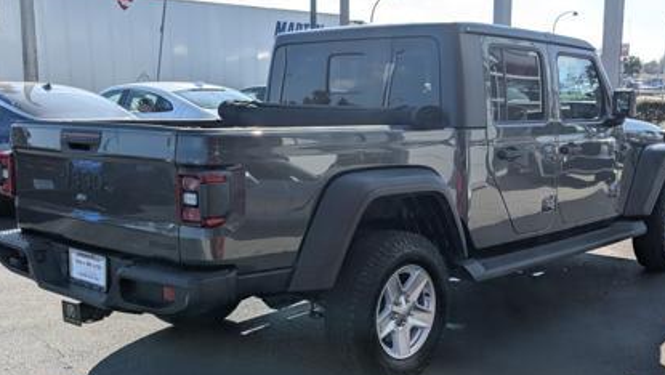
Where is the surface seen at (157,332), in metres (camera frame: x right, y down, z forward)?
(-1.12, 0.93, 5.17)

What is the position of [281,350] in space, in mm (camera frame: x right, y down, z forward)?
(-309, 981, 4837)

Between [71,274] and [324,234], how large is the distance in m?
1.34

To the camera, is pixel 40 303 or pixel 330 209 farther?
pixel 40 303

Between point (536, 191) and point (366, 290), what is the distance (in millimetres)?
1710

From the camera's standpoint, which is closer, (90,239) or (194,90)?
(90,239)

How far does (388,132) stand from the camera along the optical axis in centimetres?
408

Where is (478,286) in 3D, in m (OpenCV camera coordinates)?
(1.15, 0.78, 6.31)

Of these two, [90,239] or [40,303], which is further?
[40,303]

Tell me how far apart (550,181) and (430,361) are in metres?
1.55

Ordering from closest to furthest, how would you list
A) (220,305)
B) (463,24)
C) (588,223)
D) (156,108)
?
(220,305) < (463,24) < (588,223) < (156,108)

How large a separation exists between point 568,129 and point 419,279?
182cm

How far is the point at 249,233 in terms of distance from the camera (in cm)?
356

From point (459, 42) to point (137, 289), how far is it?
2277 millimetres

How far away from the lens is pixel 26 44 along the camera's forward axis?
52.1 ft

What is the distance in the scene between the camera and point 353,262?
4.02 meters

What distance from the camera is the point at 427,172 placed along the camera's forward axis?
4.25 m

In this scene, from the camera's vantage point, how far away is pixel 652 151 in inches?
253

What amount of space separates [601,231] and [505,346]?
63.7 inches

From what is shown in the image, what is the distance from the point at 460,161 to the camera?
449 cm

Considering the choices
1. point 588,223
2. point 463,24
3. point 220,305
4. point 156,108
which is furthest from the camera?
point 156,108

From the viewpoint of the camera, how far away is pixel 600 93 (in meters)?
5.99

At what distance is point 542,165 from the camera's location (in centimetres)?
516
